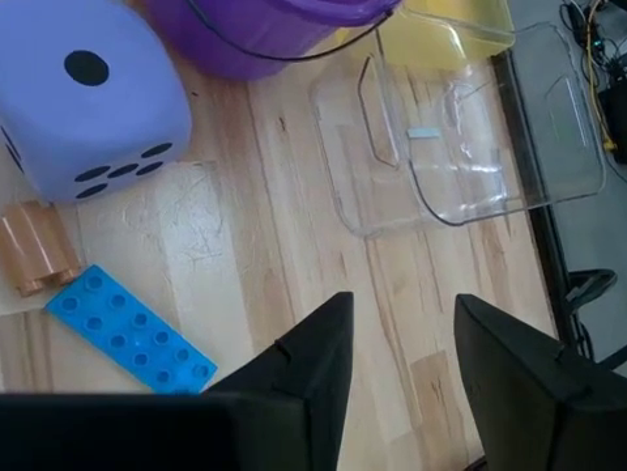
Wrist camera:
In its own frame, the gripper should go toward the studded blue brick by 14.7 centimeters to the left and 7.9 centimeters down.
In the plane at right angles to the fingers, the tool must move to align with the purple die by 14.1 centimeters to the left and 5.1 centimeters up.
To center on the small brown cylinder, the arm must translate left.
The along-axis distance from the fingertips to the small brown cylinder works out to 10.1 centimeters.
